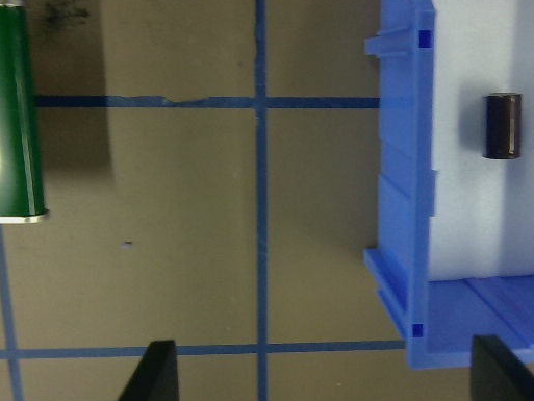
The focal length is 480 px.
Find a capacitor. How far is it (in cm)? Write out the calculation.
Position in the image: (503, 106)
Edges: (501, 159), (504, 93)
Apparent size = √((504 − 501)² + (159 − 93)²) = 66 px
Real size ≈ 5.4 cm
Distance = focal length × real size ÷ apparent size = 480 × 5.4 ÷ 66 = 39.3 cm
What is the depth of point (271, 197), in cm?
43.6
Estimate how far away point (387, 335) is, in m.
0.472
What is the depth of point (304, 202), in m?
0.439
